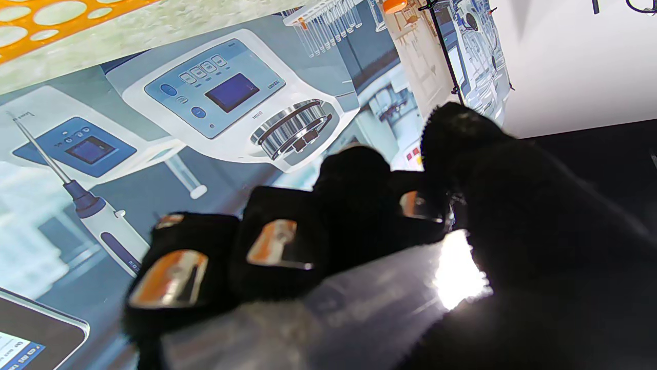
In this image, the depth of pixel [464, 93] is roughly 1.6 m.
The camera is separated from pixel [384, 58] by 1.2 m.
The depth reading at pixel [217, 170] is 0.6 m.
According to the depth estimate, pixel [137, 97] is 0.5 m from the camera.
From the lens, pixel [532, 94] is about 3.1 m away.
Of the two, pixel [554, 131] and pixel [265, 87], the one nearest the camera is pixel [265, 87].
